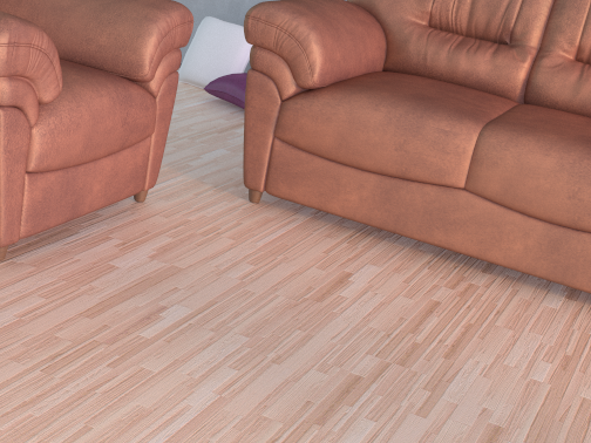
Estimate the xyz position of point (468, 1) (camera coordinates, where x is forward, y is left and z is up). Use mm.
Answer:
(3720, -613, 779)

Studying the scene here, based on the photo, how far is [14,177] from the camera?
2.54 m

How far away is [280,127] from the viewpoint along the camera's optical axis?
3316 millimetres

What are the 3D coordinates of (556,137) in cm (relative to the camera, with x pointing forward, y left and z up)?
(308, -77, 25)

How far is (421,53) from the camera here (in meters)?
3.70

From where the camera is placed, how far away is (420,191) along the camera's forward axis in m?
3.20

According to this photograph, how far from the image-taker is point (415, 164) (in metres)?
3.16

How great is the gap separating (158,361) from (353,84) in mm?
1399

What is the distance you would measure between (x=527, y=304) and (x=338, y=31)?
3.57 ft

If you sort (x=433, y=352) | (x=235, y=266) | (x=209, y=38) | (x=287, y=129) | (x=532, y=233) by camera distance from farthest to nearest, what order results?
(x=209, y=38) → (x=287, y=129) → (x=532, y=233) → (x=235, y=266) → (x=433, y=352)

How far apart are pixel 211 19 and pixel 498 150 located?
7.77 feet

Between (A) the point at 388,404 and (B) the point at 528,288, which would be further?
(B) the point at 528,288

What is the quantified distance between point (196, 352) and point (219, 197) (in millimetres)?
1170

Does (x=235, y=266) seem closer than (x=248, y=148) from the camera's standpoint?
Yes

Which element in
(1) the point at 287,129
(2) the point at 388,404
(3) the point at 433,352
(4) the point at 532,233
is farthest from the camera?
(1) the point at 287,129

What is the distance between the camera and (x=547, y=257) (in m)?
3.08

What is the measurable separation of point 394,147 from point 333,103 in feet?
0.78

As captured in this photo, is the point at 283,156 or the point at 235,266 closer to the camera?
the point at 235,266

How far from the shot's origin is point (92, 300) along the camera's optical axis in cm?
251

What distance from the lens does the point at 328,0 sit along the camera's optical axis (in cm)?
365

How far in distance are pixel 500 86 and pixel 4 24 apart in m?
1.86

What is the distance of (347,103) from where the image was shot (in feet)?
10.6

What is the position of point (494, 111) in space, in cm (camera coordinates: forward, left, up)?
(333, -63, 35)
